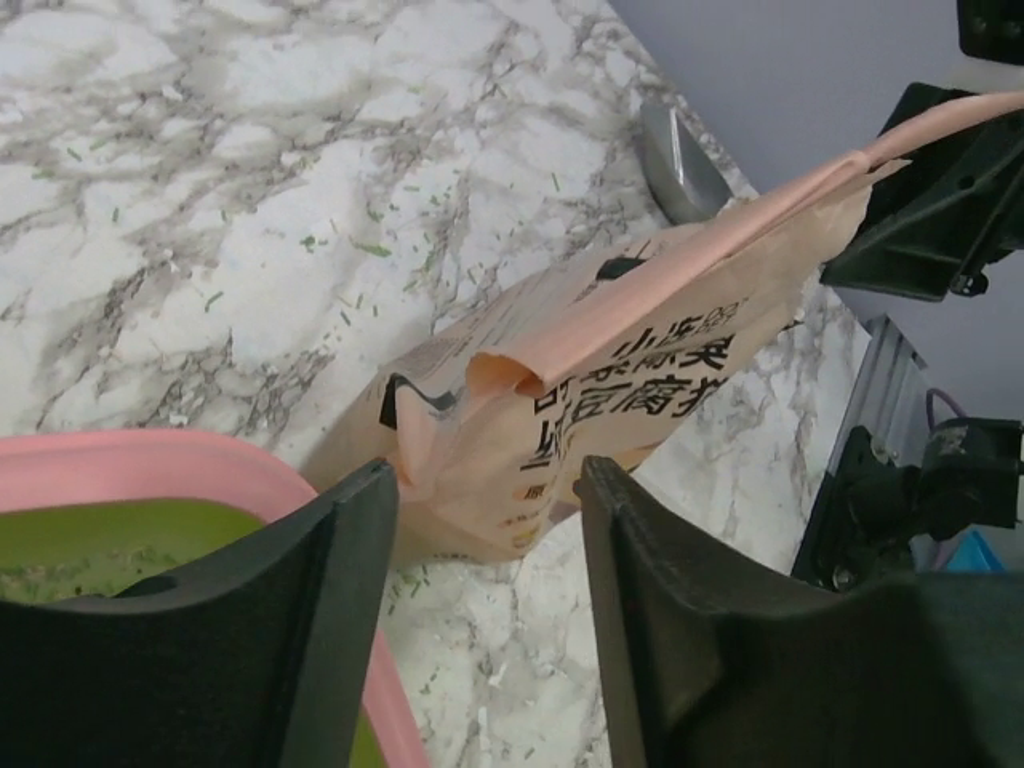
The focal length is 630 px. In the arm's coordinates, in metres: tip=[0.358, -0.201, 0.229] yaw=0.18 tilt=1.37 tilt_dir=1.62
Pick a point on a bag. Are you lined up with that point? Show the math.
Bag: pixel (640, 376)
Where the gripper would land if lowered straight down: (279, 591)
Gap right in the picture ≈ 0.095 m
Gap up in the picture ≈ 0.069 m
Picture right, in the arm's axes = (cos(yaw), sin(yaw)) = (cos(0.18), sin(0.18)) = (0.984, 0.179)
Picture up, in the arm's axes = (-sin(yaw), cos(yaw)) = (-0.179, 0.984)
Move = gap right × picture right + gap up × picture up = 0.095 × (0.984, 0.179) + 0.069 × (-0.179, 0.984) = (0.081, 0.085) m
Goal = tip + move = (0.358, -0.201) + (0.081, 0.085) = (0.439, -0.116) m
Distance to move = √(0.081² + 0.085²) = 0.117 m
Lined up (within 0.02 m)? 0.117 ≥ 0.02, so no
